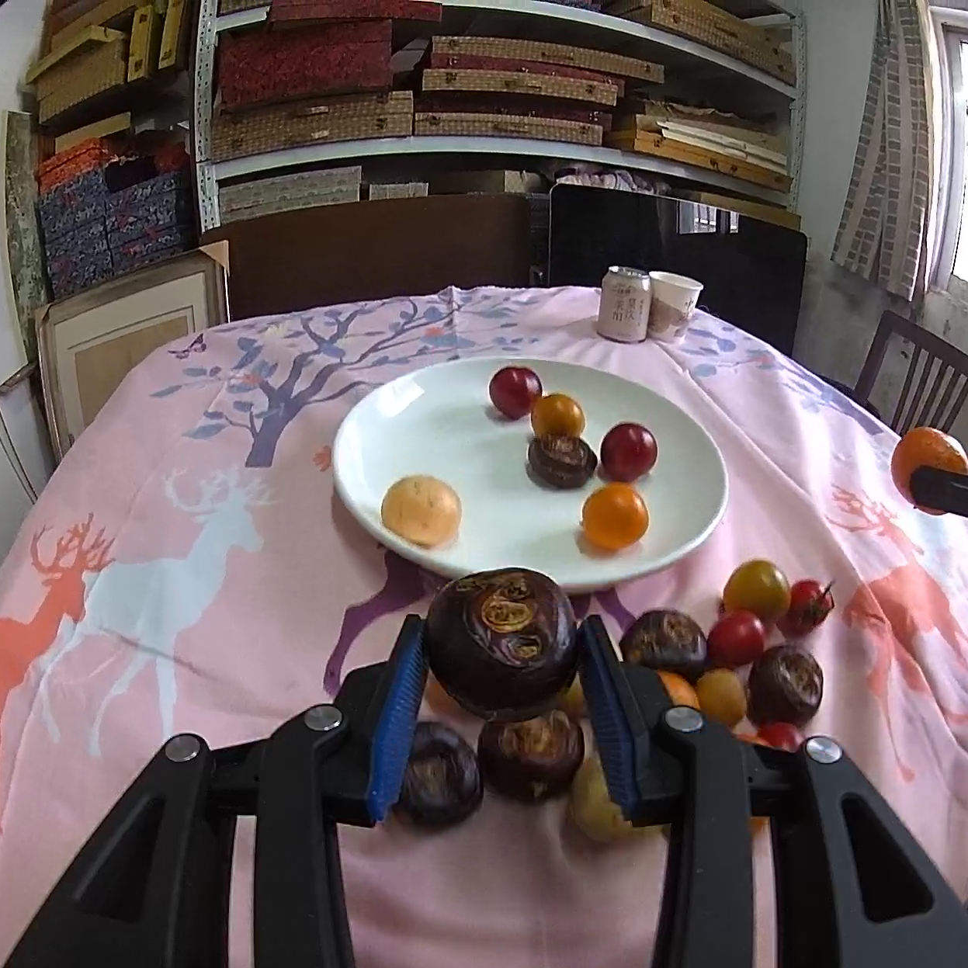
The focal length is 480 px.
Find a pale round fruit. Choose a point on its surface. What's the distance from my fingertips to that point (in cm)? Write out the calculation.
Where the fingertips would meet: pixel (500, 636), depth ≈ 13.1 cm
Pale round fruit: pixel (420, 509), depth ≈ 23.9 cm
Ahead = object depth − fingertip depth = 23.9 − 13.1 = 10.8 cm
Right of the fingertips ≈ -4.1 cm
Down from the fingertips ≈ -3.6 cm
Straight-line distance = √(ahead² + right² + down²) = √(10.8² + (-4.1)² + (-3.6)²) = 12.1 cm
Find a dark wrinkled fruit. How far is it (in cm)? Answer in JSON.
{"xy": [532, 761], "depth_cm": 15.8}
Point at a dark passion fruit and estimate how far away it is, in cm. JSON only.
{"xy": [501, 632], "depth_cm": 10.7}
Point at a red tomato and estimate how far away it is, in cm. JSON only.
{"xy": [739, 639], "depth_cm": 20.1}
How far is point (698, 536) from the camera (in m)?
0.235
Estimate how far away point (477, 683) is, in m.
0.103
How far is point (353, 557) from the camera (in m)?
0.260
